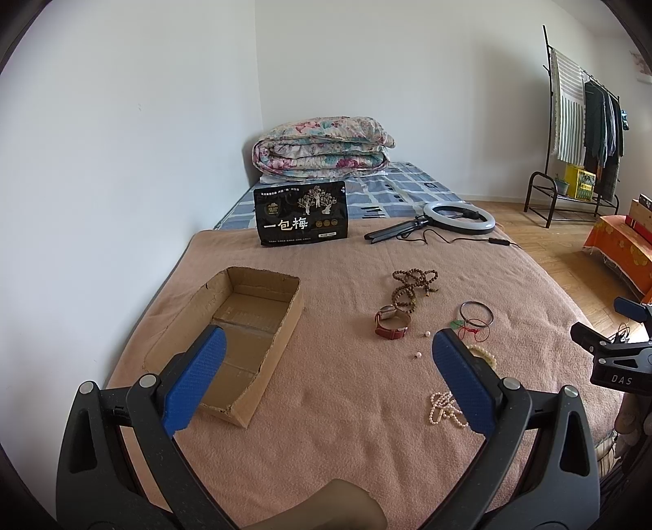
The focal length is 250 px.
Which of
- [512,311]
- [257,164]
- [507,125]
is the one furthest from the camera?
[507,125]

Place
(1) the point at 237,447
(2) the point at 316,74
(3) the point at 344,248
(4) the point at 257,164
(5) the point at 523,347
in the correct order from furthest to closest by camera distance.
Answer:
(2) the point at 316,74 > (4) the point at 257,164 > (3) the point at 344,248 > (5) the point at 523,347 > (1) the point at 237,447

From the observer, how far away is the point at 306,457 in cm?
22.5

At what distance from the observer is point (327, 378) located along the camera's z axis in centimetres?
32.3

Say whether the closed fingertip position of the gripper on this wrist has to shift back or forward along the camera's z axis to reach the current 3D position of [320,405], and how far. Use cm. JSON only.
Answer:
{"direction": "forward", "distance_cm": 15.7}

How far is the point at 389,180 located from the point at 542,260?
1028mm

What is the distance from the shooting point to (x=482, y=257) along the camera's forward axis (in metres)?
0.550

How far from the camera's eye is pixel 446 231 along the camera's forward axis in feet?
2.230

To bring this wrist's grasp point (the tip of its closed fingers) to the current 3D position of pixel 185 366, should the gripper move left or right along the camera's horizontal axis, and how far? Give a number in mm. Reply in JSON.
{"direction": "left", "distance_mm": 52}

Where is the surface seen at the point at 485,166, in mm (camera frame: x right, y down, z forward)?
(1310, -744, 1682)

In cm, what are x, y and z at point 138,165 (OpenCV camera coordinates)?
(-43.7, -21.3, 43.4)

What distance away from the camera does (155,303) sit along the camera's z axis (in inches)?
18.09

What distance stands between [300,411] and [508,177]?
2.349m

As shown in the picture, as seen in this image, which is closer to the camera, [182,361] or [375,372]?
[182,361]

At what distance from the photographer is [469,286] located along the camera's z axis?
460 millimetres

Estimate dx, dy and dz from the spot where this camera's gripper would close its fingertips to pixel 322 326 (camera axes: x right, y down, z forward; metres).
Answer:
(-0.006, 0.081, 0.279)

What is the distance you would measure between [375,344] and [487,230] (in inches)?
21.54

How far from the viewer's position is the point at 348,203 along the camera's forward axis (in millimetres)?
953

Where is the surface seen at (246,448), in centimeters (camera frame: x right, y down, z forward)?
(-9.9, 23.6, 23.1)

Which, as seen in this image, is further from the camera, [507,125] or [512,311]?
[507,125]

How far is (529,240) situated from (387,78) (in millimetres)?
1452

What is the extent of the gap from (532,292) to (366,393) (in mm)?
433

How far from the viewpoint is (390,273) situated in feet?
1.725

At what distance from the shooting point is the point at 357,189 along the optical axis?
1.107 m

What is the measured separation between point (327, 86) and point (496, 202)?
1.665 metres

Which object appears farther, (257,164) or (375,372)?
(257,164)

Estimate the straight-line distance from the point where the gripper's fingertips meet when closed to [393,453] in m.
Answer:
0.228
